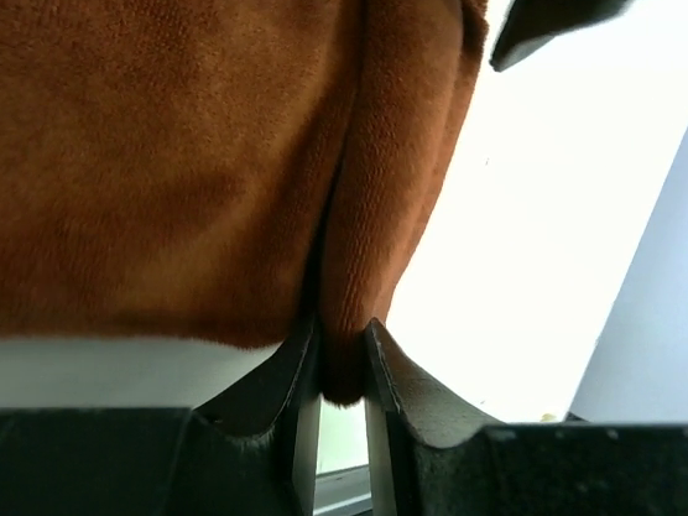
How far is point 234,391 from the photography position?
3.48 inches

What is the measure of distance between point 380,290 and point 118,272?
0.073m

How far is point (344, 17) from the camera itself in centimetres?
14.7

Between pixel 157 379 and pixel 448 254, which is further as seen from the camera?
pixel 448 254

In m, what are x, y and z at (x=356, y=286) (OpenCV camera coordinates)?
(0.004, 0.008, 0.137)

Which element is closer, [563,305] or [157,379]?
[157,379]

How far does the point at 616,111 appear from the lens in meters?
0.332

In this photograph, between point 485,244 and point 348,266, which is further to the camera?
point 485,244

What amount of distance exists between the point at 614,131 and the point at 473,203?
167 mm

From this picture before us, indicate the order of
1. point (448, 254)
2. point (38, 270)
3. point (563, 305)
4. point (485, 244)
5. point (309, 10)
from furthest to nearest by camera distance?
point (563, 305) → point (485, 244) → point (448, 254) → point (309, 10) → point (38, 270)

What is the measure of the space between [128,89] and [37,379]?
80 millimetres

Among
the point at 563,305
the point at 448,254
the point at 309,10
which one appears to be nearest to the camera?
the point at 309,10

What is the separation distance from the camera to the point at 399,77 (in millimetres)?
144

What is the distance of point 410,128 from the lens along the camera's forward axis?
144 mm

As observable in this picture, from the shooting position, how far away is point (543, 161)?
0.282m

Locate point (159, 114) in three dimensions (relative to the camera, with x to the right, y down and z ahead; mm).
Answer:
(-49, -38, 129)

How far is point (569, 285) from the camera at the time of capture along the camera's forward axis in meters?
0.368

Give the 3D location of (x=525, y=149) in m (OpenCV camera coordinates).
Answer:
(0.098, -0.059, 0.264)

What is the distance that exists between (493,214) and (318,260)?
144 millimetres

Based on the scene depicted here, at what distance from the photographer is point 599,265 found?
15.78 inches

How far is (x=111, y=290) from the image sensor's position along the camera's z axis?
13.1 centimetres

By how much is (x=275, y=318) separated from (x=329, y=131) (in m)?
0.061

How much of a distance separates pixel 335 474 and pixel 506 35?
203 millimetres
